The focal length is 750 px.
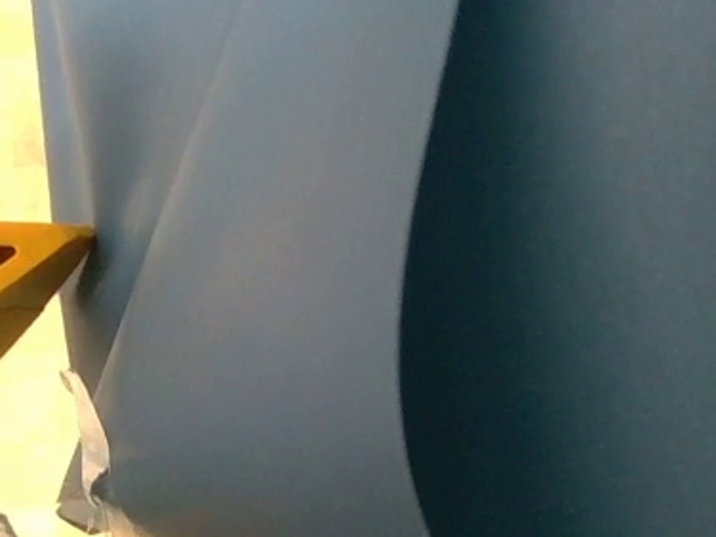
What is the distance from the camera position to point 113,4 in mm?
113

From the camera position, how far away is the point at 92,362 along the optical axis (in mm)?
131

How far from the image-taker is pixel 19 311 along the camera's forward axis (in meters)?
0.13

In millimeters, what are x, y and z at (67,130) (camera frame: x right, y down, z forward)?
(-53, -25, 135)

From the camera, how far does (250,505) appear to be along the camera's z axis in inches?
2.88

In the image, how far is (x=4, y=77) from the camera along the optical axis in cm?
51.2

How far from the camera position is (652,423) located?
2.15 inches

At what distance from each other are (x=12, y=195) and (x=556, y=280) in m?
0.53

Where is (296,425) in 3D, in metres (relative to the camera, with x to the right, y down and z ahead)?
(-0.006, 0.014, 0.067)

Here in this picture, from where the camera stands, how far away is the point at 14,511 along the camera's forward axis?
65.8 cm

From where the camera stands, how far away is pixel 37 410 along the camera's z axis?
1.741 feet

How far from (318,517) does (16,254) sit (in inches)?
3.12

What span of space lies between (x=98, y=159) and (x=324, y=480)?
3.17 inches

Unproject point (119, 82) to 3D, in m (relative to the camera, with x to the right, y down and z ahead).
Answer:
(-0.037, -0.028, 0.115)

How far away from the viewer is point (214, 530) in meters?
0.08
